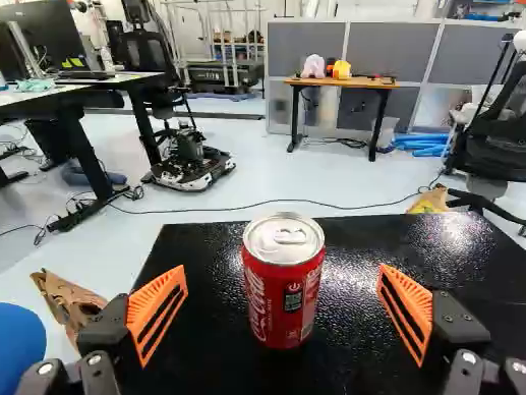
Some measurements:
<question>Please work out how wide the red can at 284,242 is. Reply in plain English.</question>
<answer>About 51 mm.</answer>
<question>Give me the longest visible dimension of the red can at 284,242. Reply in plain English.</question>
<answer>That's around 112 mm.</answer>
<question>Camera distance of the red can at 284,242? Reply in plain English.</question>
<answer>Roughly 162 mm.</answer>
